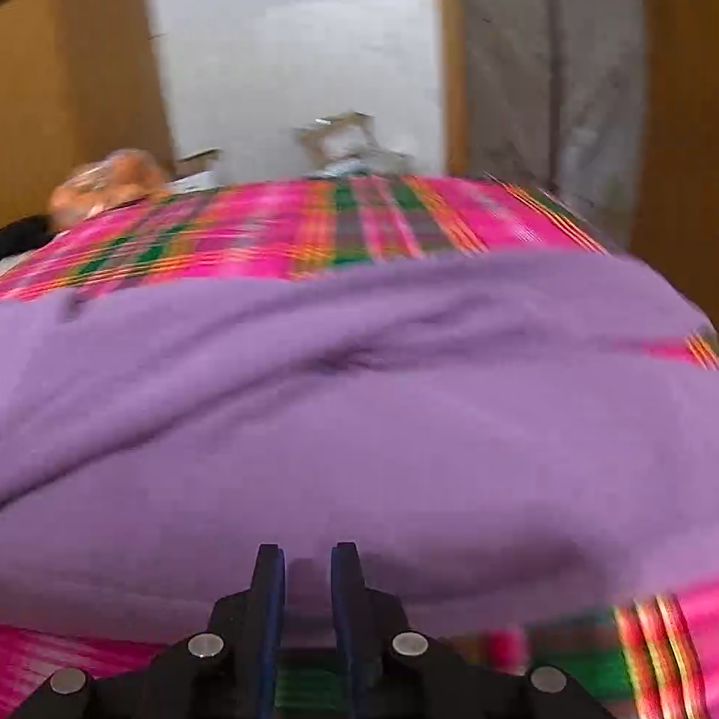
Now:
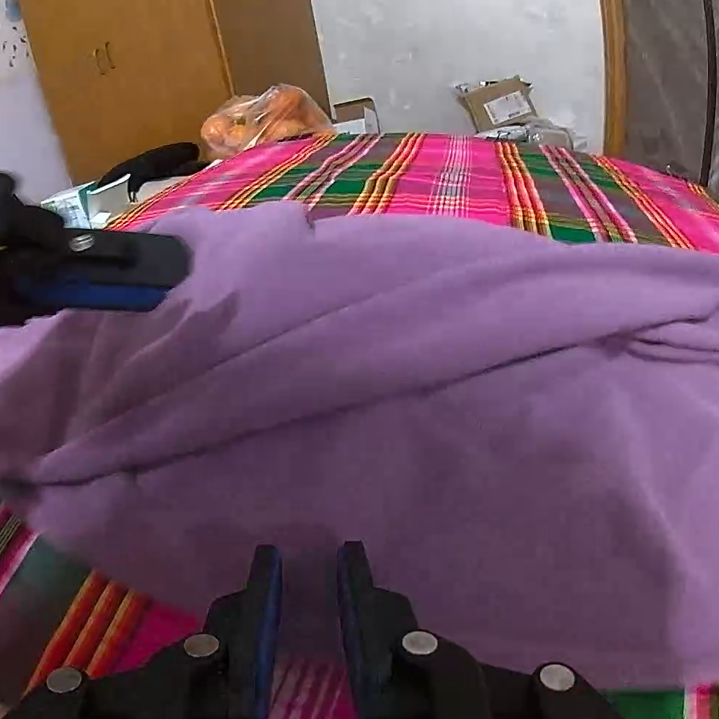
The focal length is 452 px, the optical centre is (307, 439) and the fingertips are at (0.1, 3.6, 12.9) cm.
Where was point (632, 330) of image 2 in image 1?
[345, 347]
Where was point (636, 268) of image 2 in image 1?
[371, 287]
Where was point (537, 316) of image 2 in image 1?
[242, 356]
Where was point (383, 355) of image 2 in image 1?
[111, 414]
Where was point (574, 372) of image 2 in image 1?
[292, 395]
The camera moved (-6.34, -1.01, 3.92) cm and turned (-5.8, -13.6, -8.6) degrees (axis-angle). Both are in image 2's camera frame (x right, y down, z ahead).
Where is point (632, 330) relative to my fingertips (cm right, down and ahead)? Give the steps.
Same point in image 1: (345, 347)
Lens distortion: too large to triangulate
Depth ≈ 15.3 cm
Right of the camera ≈ 14.0 cm
Down from the camera ≈ -4.7 cm
From the fingertips = (right, down, depth) − fingertips = (14.0, -4.7, 15.3) − (0.1, 3.6, 12.9) = (13.9, -8.3, 2.4) cm
Is that point where the fingertips would close? no
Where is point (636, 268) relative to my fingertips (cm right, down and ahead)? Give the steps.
Same point in image 1: (371, 287)
Lens distortion: too large to triangulate
Depth ≈ 15.9 cm
Right of the camera ≈ 15.5 cm
Down from the camera ≈ -8.1 cm
From the fingertips = (right, down, depth) − fingertips = (15.5, -8.1, 15.9) − (0.1, 3.6, 12.9) = (15.4, -11.7, 3.0) cm
Is that point where the fingertips would close? no
